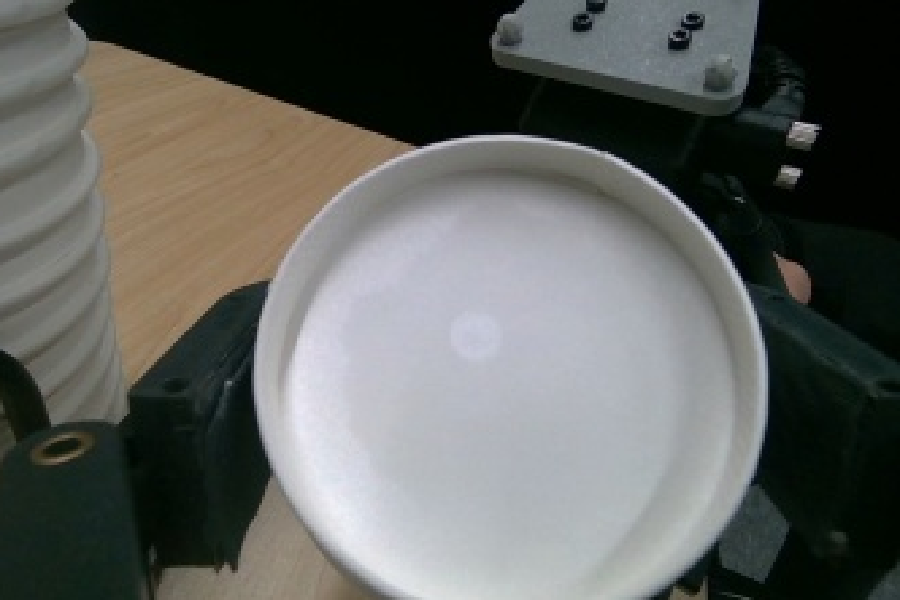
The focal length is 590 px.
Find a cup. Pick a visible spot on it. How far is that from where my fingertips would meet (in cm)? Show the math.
Where the fingertips would meet: at (488, 315), depth ≈ 11.2 cm
Cup: at (512, 393), depth ≈ 7.3 cm
Ahead = object depth − fingertip depth = 7.3 − 11.2 = -3.9 cm
Right of the fingertips ≈ -0.1 cm
Down from the fingertips ≈ 0.7 cm
Distance = √(ahead² + right² + down²) = √((-3.9)² + (-0.1)² + 0.7²) = 4.0 cm
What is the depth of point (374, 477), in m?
0.07
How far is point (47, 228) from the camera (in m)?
0.11
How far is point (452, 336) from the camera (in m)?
0.07
